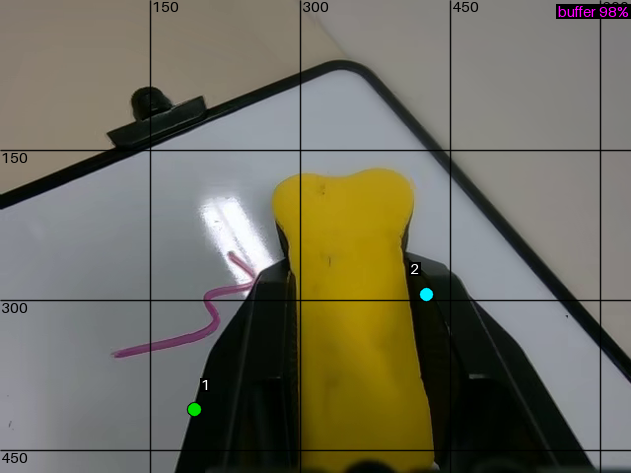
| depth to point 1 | 6.1 cm |
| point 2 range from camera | 8.0 cm |
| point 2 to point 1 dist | 4.9 cm |
